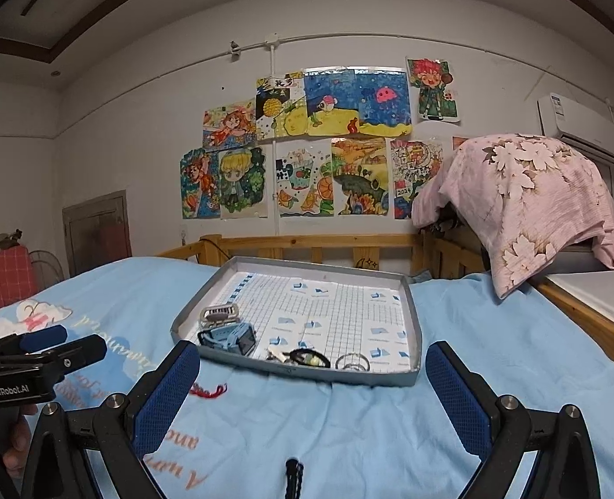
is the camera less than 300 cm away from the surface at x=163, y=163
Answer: Yep.
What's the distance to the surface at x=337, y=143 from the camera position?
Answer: Approximately 119.7 cm.
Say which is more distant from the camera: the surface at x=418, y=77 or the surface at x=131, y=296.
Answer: The surface at x=418, y=77.
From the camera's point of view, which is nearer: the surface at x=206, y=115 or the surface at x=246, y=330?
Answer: The surface at x=246, y=330.
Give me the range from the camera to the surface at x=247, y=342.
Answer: Approximately 34.9 cm.
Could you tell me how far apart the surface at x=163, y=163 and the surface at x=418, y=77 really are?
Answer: Approximately 144.6 cm.
